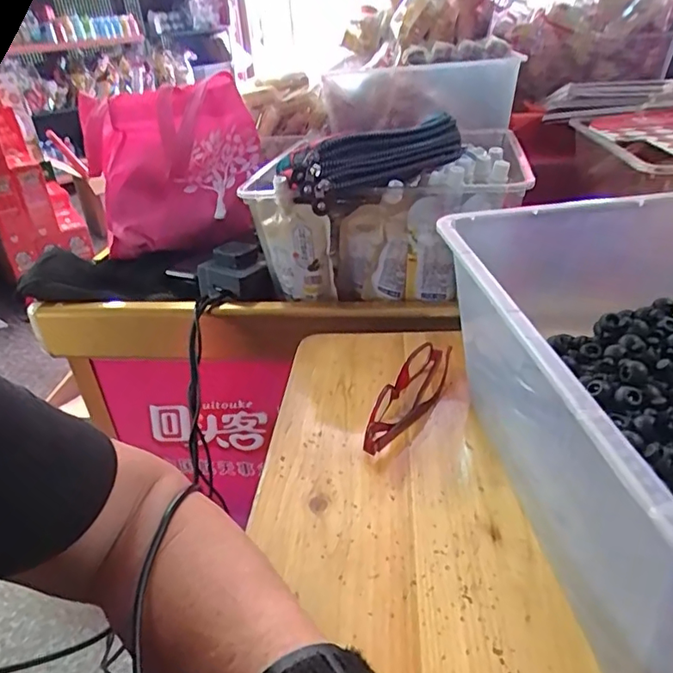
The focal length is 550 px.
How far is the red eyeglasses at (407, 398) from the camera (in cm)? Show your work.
Edges: (451, 346), (366, 453)
Actual span ≈ 10.7 cm
Span in the image = √((451 − 366)² + (453 − 346)²) = 137 px
Depth = focal length × actual span ÷ span in the image = 550 × 10.7 ÷ 137 = 43.0 cm
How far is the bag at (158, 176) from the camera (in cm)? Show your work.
Edges: (88, 173), (260, 146)
Actual span ≈ 24.6 cm
Span in the image = √((260 − 88)² + (173 − 146)²) = 174 px
Depth = focal length × actual span ÷ span in the image = 550 × 24.6 ÷ 174 = 77.8 cm
